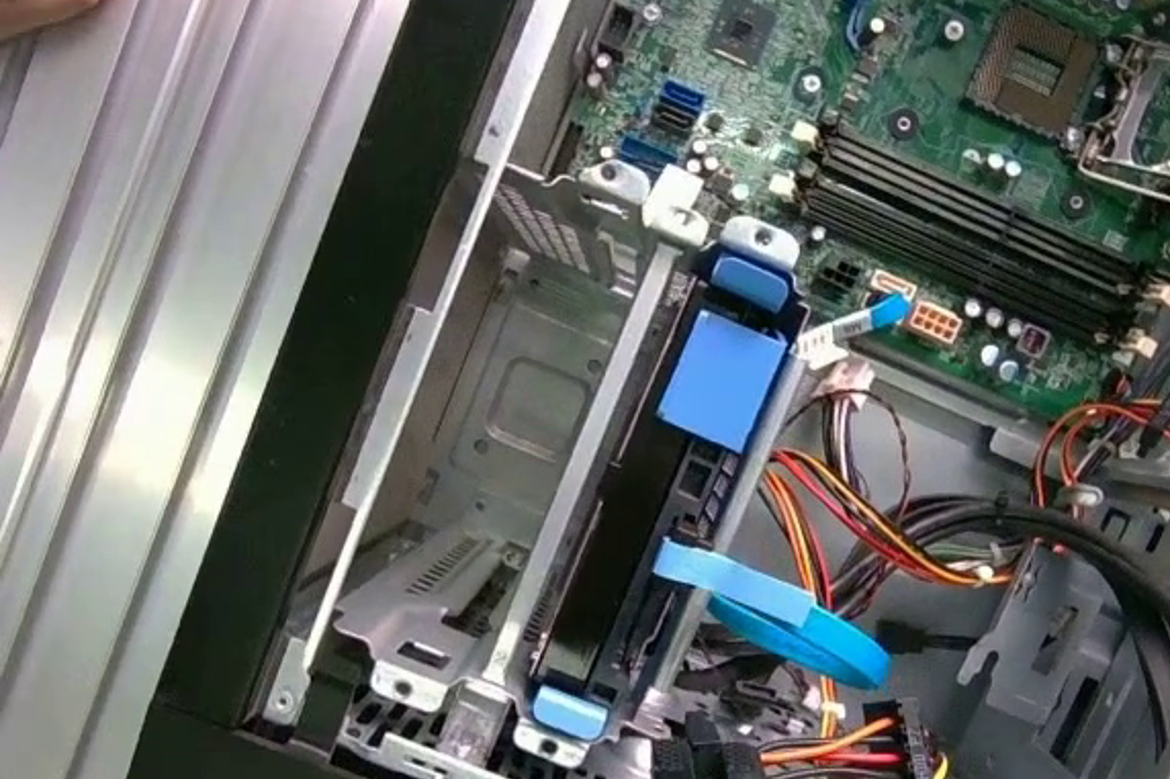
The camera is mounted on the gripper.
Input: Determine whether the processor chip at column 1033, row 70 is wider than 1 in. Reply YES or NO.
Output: YES
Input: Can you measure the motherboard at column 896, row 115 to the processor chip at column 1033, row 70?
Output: ~2.2 in
